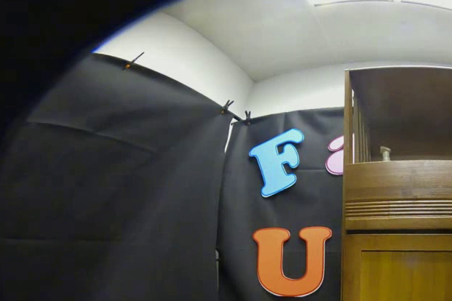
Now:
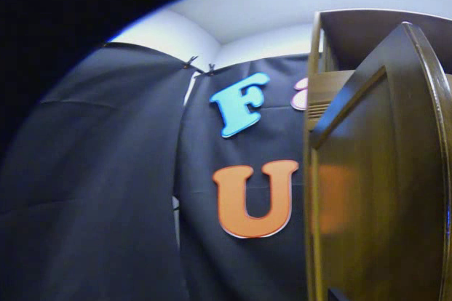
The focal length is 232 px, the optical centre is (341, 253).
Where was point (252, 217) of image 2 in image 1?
[288, 278]
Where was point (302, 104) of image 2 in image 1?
[337, 168]
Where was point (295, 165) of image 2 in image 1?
[329, 232]
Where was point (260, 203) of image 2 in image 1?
[296, 265]
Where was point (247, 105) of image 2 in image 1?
[284, 165]
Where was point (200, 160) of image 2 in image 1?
[240, 217]
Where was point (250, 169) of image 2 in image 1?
[287, 233]
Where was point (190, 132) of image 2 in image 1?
[230, 186]
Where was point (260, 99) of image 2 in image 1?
[297, 160]
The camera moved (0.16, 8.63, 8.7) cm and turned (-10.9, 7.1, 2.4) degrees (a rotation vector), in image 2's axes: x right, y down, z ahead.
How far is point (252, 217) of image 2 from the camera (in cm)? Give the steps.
In image 1: (288, 278)
Lens distortion: too large to triangulate
Depth ≈ 72.4 cm
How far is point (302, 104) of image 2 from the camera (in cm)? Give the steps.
In image 1: (337, 168)
Lens distortion: too large to triangulate
Depth ≈ 67.5 cm
